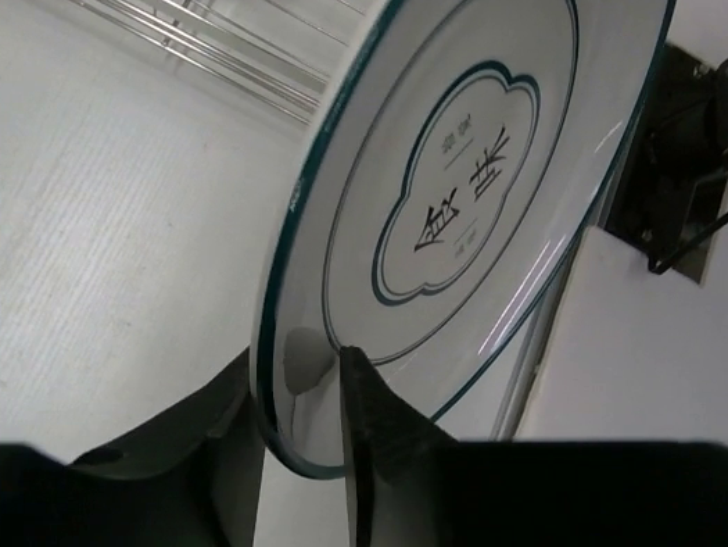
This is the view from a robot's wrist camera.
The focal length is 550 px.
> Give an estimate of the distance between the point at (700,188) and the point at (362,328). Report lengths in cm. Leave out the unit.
50.5
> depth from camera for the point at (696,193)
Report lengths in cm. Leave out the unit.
53.2
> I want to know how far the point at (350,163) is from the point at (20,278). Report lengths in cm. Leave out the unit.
33.7
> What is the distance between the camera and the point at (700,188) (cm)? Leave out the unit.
53.4
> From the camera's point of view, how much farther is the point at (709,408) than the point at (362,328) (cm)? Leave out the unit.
35.4
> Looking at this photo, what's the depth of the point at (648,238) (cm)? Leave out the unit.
49.9
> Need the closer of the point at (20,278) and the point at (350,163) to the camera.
point at (350,163)
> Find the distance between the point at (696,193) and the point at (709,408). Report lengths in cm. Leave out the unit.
19.8
